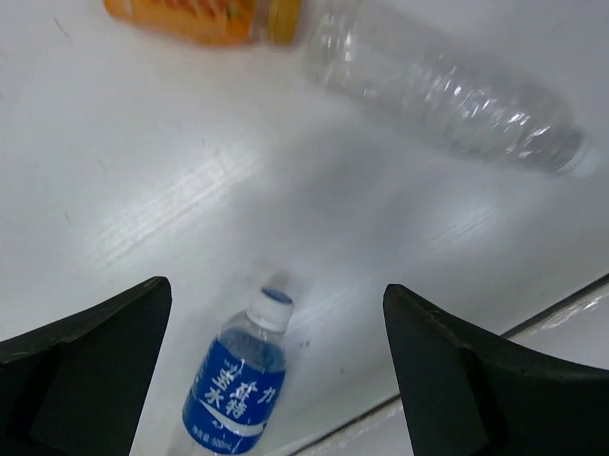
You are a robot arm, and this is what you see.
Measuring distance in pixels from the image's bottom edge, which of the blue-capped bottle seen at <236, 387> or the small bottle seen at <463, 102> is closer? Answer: the blue-capped bottle
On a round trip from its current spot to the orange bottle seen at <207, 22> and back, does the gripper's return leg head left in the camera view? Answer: no
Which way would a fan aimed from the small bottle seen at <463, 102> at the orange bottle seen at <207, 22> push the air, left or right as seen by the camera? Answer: left
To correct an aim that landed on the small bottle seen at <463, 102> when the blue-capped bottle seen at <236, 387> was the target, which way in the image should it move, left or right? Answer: left
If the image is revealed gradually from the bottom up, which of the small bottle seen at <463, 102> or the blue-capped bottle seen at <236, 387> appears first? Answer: the blue-capped bottle
